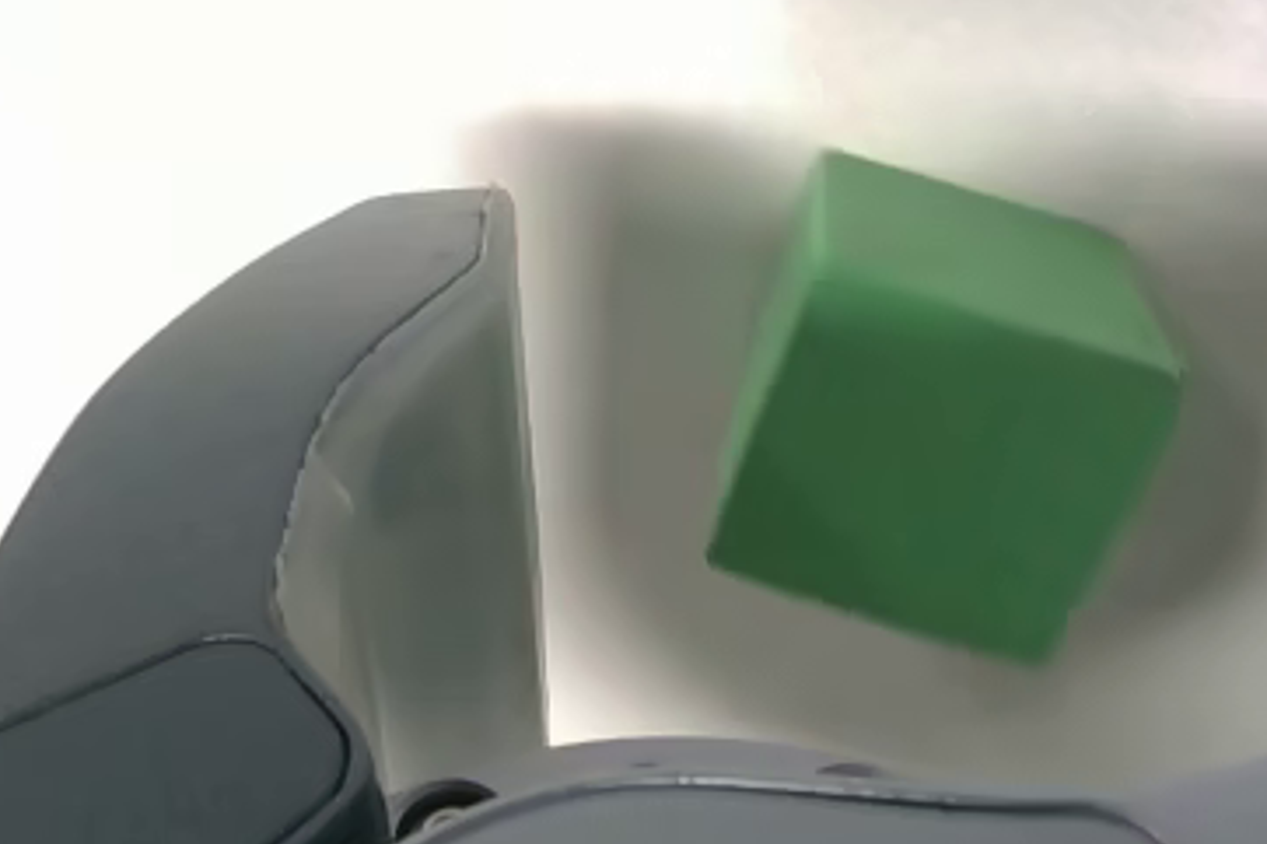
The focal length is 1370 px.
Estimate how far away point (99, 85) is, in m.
0.192
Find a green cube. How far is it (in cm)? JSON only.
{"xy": [939, 411], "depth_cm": 14.4}
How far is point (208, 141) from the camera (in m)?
0.193
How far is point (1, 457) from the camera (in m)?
0.226
